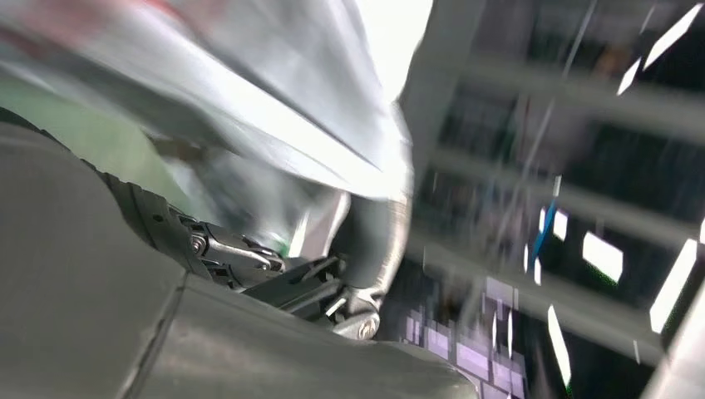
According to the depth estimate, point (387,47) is 19 in from the camera.
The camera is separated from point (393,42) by 19 in.
